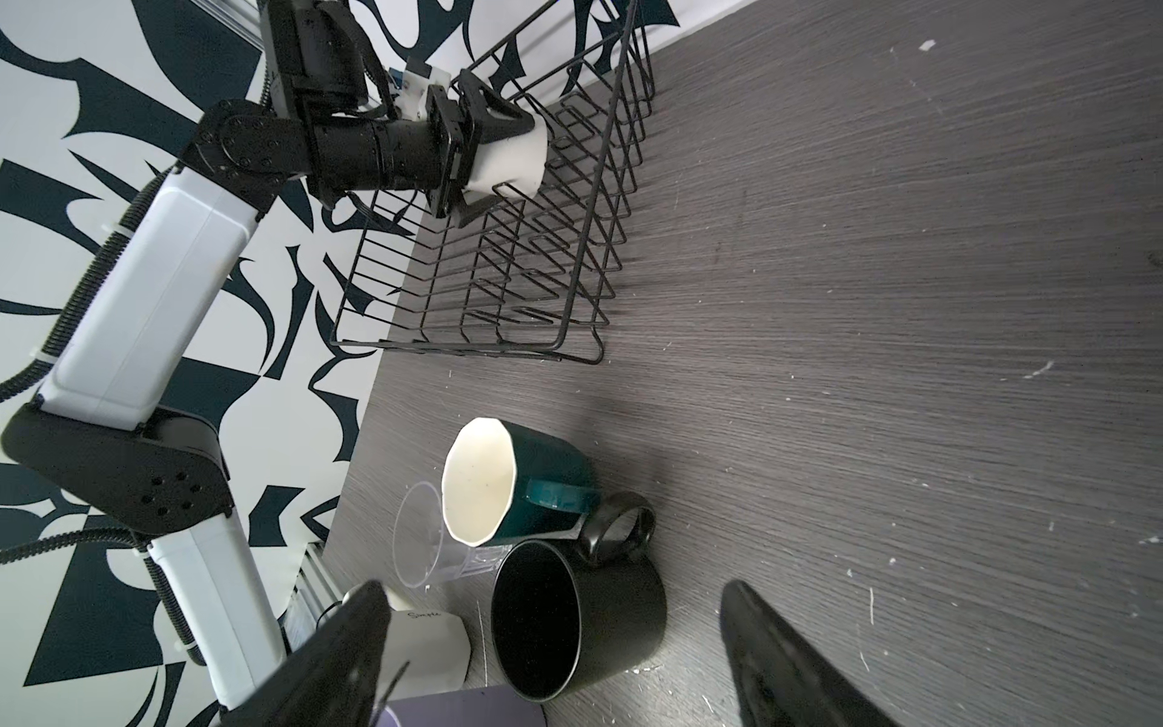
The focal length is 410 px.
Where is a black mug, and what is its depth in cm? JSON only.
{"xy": [579, 597], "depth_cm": 23.2}
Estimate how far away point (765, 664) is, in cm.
7.7
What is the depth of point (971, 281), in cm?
22.5
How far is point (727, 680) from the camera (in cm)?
25.4
